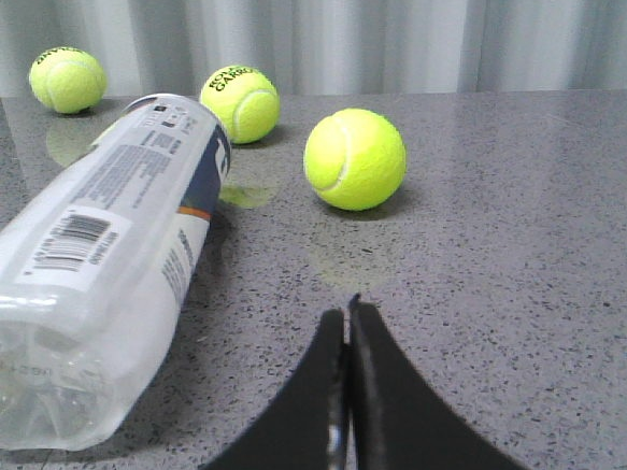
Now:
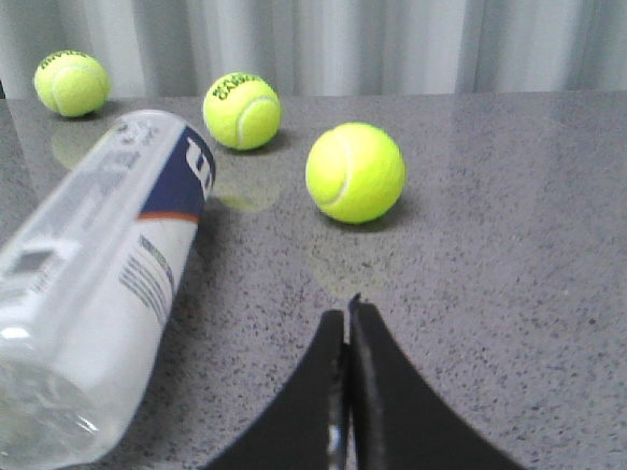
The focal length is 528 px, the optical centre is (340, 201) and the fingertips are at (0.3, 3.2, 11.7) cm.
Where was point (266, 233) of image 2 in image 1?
[262, 221]
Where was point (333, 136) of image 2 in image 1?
[333, 120]
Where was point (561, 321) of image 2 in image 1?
[573, 303]
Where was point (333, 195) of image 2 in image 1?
[333, 179]
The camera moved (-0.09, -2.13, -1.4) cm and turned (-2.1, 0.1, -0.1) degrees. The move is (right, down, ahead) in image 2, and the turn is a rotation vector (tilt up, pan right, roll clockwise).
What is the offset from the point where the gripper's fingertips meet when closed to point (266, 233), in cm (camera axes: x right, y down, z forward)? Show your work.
Match in image 1: (262, 221)
Lens distortion: small
Corrected for the turn = (262, 221) rotated by (2.1, -0.1, 0.1) degrees = (261, 202)
Disparity in y = 202 - 233 = -31 px
Pixels from centre = 202 - 201 = 1 px
Depth = (focal length · move down - pixels from centre · move ahead) / disparity = (528 · (-2.13) - 1 · (-1.4)) / (-31) = (-1124.64 - (-1.4)) / (-31) = -1123.24 / (-31) = 36.2 cm
Right of the camera = (x - centre x) · depth / focal length = (266 - 340) · 36.2 / 528 = -5.1 cm
Down from the camera = (y - centre y) · depth / focal length = (233 - 201) · 36.2 / 528 = 2.2 cm
From the fingertips = (right, down, depth) - fingertips = (-5.1, 2.2, 36.2) - (0.3, 3.2, 11.7) = (-5.4, -1.0, 24.5) cm
Between the fingers? no
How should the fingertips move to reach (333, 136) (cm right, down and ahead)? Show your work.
Match in image 1: (333, 120)
Lens distortion: small
Corrected for the turn = (333, 120) rotated by (2.1, -0.1, 0.1) degrees = (332, 100)
Disparity in y = 100 - 136 = -36 px
Pixels from centre = 100 - 201 = -101 px
Depth = (focal length · move down - pixels from centre · move ahead) / disparity = (528 · (-2.13) - (-101) · (-1.4)) / (-36) = (-1124.64 - 141.4) / (-36) = -1266.04 / (-36) = 35.2 cm
Right of the camera = (x - centre x) · depth / focal length = (333 - 340) · 35.2 / 528 = -0.5 cm
Down from the camera = (y - centre y) · depth / focal length = (136 - 201) · 35.2 / 528 = -4.3 cm
From the fingertips = (right, down, depth) - fingertips = (-0.5, -4.3, 35.2) - (0.3, 3.2, 11.7) = (-0.8, -7.5, 23.5) cm
Between the fingers? no
